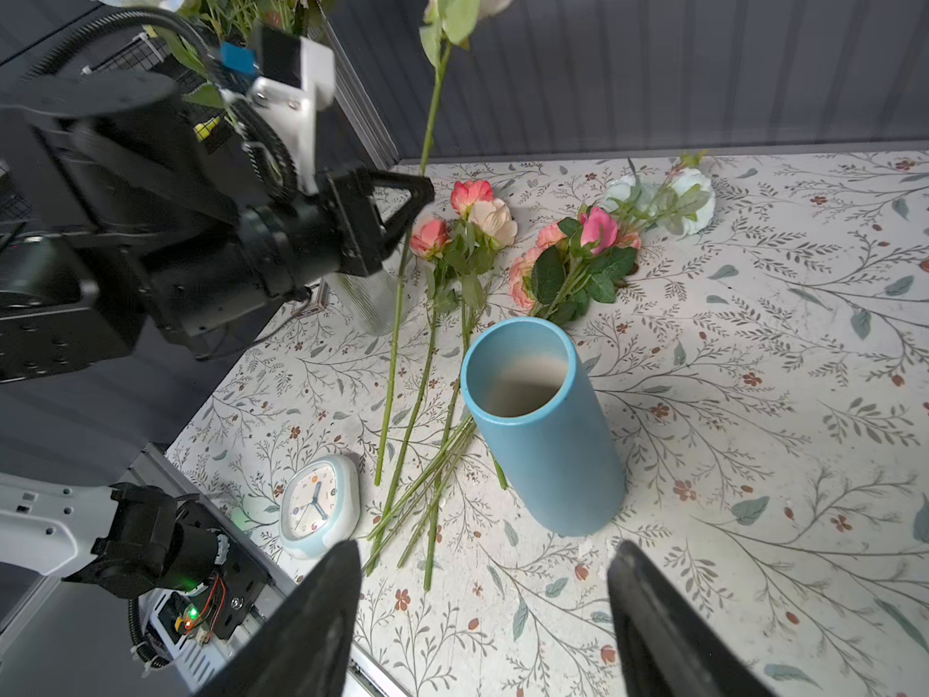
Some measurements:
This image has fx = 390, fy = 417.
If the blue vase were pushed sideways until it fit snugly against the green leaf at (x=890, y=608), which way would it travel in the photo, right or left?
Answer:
right
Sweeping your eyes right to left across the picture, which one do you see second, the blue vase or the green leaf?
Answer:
the blue vase
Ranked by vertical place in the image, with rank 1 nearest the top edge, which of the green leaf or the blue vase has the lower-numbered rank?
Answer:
the blue vase
